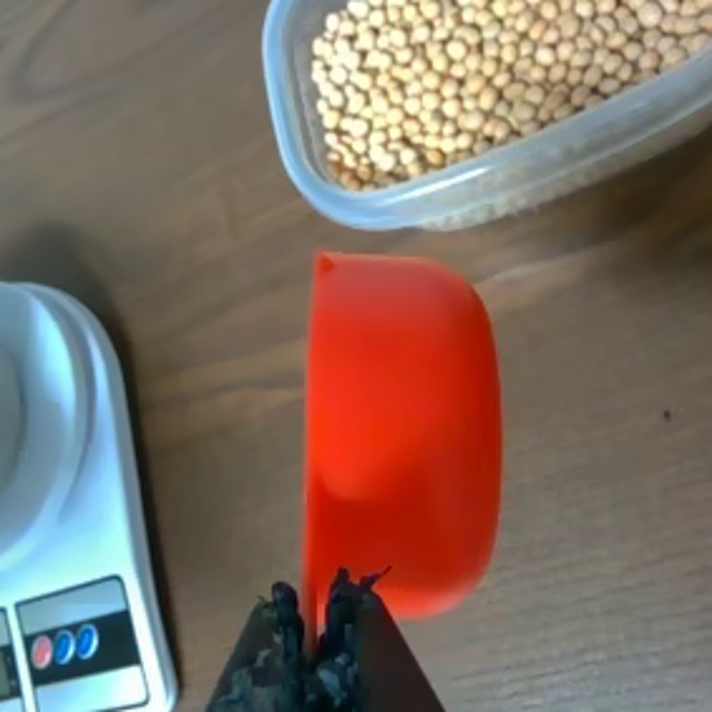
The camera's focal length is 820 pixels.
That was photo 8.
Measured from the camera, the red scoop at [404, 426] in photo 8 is 11.2cm away.
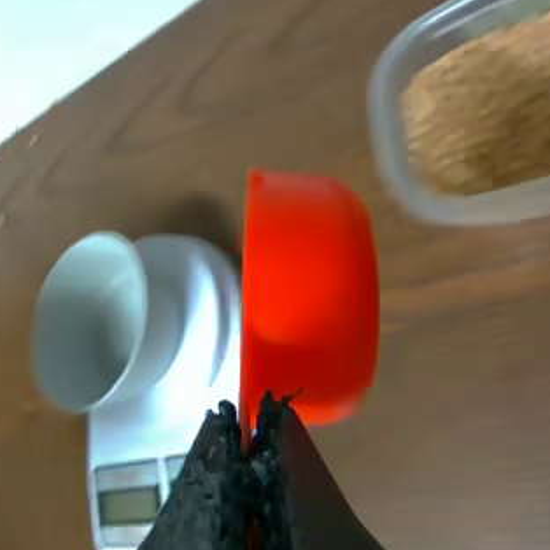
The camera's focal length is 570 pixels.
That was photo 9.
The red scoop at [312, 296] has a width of 2.8cm.
